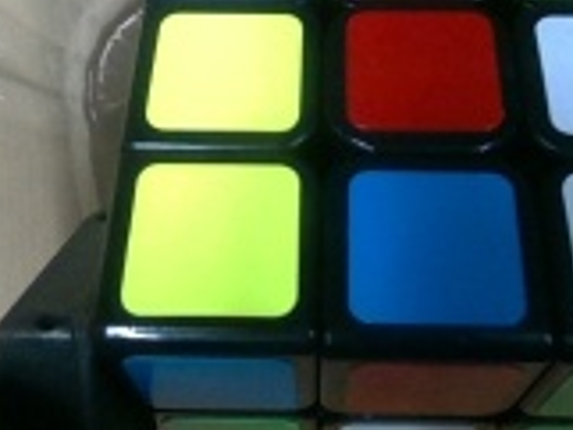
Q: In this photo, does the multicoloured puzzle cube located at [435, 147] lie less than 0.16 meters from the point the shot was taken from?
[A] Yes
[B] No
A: [A] Yes
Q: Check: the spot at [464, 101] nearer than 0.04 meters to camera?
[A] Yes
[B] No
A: [B] No
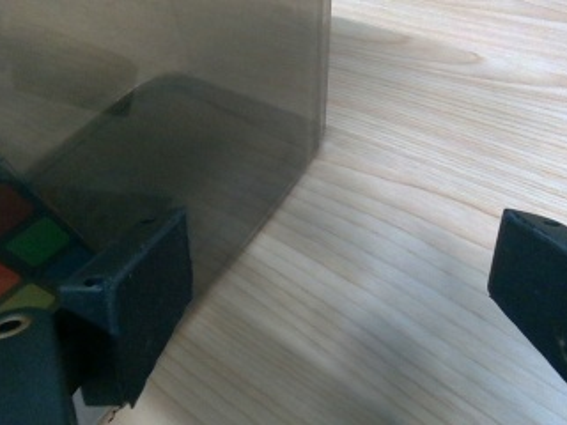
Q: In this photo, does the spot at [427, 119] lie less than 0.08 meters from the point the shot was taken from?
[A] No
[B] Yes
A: [A] No
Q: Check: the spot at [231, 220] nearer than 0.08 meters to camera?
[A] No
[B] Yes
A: [A] No
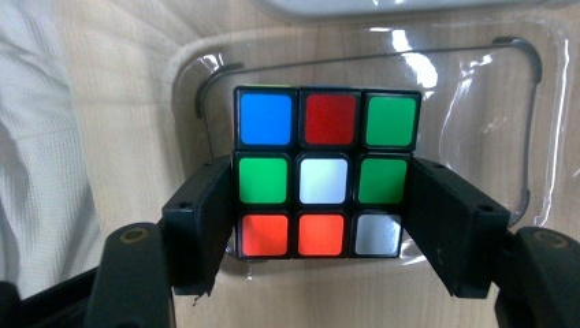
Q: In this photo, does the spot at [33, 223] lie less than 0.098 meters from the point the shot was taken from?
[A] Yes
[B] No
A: [B] No
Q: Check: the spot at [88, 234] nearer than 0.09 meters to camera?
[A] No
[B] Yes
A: [A] No
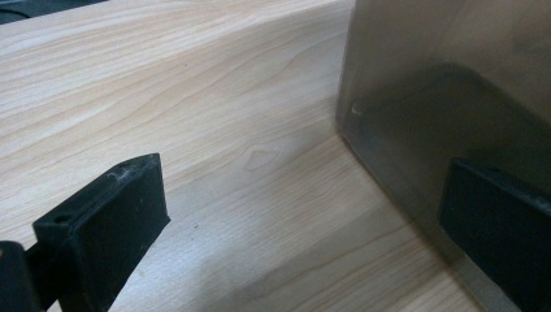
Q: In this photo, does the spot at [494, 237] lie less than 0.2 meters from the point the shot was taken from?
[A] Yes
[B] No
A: [A] Yes
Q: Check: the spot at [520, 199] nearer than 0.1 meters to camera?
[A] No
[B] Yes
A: [B] Yes
